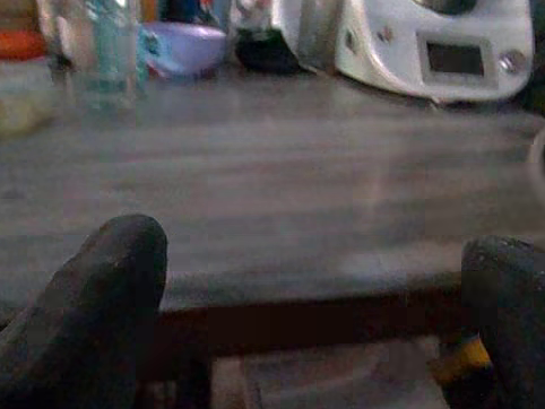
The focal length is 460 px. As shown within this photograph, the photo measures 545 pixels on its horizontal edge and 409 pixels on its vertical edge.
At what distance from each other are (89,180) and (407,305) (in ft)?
0.749

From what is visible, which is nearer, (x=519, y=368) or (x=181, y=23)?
(x=519, y=368)

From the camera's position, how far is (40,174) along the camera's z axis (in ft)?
1.083

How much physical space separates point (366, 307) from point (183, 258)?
9.9 cm

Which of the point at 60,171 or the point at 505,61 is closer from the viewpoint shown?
the point at 60,171

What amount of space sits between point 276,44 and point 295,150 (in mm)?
397

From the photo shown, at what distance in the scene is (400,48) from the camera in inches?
23.86

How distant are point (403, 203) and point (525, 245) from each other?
23.2 centimetres

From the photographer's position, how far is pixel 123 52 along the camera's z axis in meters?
0.493

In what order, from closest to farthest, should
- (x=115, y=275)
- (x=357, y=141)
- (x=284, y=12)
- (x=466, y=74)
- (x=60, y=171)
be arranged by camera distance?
(x=115, y=275)
(x=60, y=171)
(x=357, y=141)
(x=466, y=74)
(x=284, y=12)

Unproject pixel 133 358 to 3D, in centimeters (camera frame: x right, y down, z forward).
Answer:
(-2.4, 2.7, 8.0)

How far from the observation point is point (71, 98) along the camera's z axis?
0.491 m

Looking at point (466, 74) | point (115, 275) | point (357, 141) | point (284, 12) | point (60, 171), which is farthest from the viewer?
point (284, 12)

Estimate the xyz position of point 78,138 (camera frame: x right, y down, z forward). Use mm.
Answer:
(-168, -57, 400)

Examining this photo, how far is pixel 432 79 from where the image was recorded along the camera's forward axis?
1.988 ft

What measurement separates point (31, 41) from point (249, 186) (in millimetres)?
481

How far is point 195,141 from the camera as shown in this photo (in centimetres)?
40.5

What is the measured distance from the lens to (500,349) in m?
0.082

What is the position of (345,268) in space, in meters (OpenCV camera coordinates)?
(0.039, 0.034, 0.244)

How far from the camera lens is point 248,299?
0.720ft

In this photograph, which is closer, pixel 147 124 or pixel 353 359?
pixel 147 124

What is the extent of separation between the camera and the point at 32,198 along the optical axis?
29.5 cm

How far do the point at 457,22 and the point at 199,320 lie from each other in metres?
0.589
